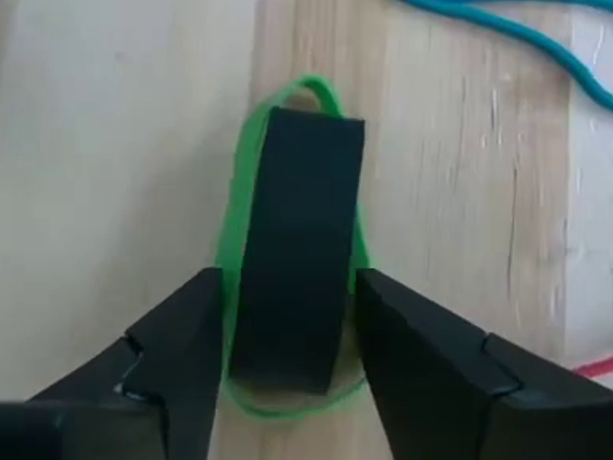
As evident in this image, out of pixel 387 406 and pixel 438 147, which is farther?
pixel 438 147

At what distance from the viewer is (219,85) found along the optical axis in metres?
0.12

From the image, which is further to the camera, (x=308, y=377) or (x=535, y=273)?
(x=535, y=273)

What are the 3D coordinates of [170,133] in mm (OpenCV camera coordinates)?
(-31, -22, 115)

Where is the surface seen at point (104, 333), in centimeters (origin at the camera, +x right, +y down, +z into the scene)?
(-4.3, 2.2, 10.8)

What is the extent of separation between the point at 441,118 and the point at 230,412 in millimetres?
80

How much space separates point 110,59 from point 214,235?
4.9 centimetres

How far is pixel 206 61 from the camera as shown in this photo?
11.9 cm

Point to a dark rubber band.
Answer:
[292, 227]

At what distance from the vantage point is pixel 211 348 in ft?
0.28

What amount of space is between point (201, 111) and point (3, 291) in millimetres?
59

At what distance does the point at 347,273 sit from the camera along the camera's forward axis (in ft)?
0.31

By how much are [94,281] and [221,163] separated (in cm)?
3.8

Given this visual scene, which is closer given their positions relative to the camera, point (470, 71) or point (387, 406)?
point (387, 406)

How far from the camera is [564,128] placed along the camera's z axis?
125 mm

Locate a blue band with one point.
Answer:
[541,19]

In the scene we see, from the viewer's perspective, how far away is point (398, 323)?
0.09 m

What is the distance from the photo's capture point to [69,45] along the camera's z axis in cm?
11.6

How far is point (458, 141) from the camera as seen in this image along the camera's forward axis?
122 millimetres
